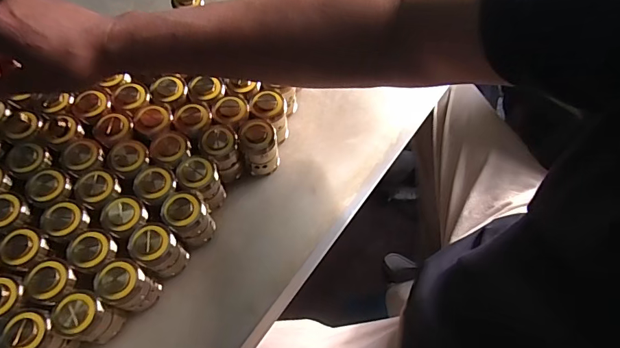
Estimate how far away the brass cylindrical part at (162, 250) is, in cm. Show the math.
Endpoints: (133, 232), (183, 269)
Physical span ~ 6.0 cm
Apparent span = sqrt((183 - 133)**2 + (269 - 232)**2) = 62 px
Focal length ~ 410 px
Distance = focal length * physical span / apparent span = 410 * 6.0 / 62 = 39.7 cm
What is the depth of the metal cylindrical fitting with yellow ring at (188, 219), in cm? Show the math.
Endpoints: (168, 196), (210, 239)
Physical span ~ 6.0 cm
Apparent span = sqrt((210 - 168)**2 + (239 - 196)**2) = 60 px
Distance = focal length * physical span / apparent span = 410 * 6.0 / 60 = 41.0 cm
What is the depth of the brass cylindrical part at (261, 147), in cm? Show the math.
Endpoints: (258, 118), (258, 176)
Physical span ~ 6.2 cm
Apparent span = 176 - 118 = 58 px
Distance = focal length * physical span / apparent span = 410 * 6.2 / 58 = 43.8 cm
